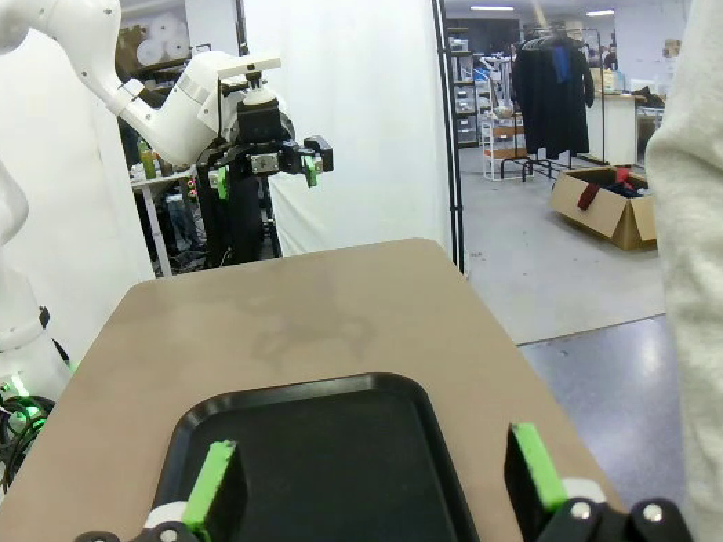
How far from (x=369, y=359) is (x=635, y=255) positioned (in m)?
3.004

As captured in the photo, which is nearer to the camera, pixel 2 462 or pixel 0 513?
pixel 0 513

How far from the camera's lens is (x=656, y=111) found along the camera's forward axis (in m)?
5.037

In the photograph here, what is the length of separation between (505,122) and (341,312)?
5162 mm

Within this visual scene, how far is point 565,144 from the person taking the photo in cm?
464.3

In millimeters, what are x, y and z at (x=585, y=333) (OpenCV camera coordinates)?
(1075, 287, 2235)

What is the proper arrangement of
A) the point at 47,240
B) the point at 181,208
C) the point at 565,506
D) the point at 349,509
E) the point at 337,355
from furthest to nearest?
1. the point at 181,208
2. the point at 47,240
3. the point at 337,355
4. the point at 349,509
5. the point at 565,506

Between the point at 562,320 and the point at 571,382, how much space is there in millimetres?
535

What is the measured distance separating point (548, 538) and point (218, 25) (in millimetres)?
4948

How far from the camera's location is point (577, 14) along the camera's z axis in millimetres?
5019

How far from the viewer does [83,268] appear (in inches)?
68.53

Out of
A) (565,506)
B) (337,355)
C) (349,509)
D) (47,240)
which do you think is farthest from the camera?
(47,240)

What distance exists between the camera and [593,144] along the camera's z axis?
498.5cm

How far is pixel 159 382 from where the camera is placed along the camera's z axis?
0.578 m

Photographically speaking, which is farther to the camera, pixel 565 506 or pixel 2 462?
pixel 2 462

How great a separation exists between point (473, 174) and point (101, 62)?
500.3 cm

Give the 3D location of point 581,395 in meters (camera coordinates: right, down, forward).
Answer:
(0.883, 0.484, 1.838)

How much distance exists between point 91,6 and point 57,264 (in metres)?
1.421

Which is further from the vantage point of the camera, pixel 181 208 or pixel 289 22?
pixel 181 208

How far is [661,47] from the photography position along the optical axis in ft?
16.548

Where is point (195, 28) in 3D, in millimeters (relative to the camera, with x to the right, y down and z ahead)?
(-1532, -2319, 4211)

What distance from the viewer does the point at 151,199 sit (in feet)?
10.161

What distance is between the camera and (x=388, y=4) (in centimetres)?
192.0
